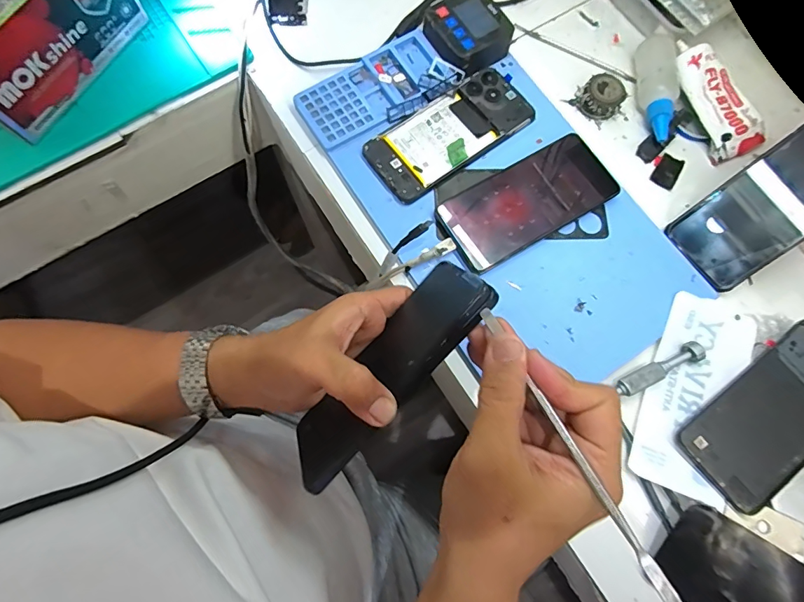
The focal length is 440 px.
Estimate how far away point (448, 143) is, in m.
0.409
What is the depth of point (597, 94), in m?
0.427
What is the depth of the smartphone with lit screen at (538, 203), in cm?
40.6
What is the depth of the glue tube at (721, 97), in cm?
43.8
